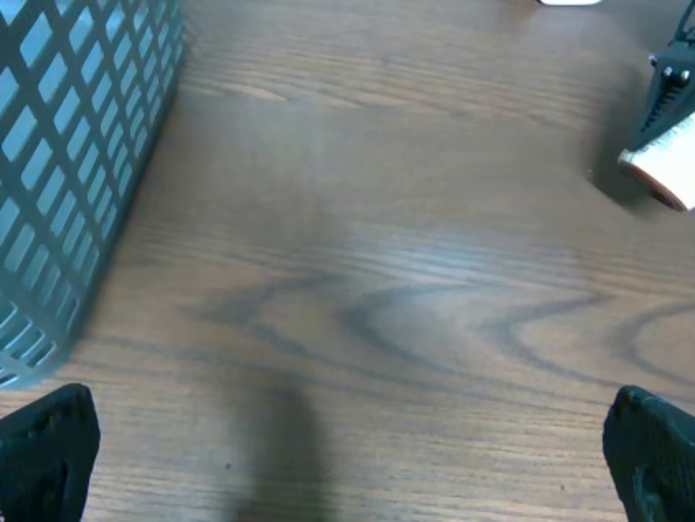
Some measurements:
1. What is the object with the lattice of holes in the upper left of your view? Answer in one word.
Basket
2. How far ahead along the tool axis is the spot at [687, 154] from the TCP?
28.7 centimeters.
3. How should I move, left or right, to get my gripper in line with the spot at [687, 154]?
Right.
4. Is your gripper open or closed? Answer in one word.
Open
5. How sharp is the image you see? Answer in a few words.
Somewhat blurry and soft.
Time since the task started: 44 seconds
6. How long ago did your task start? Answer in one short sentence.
My task started 44 seconds ago.
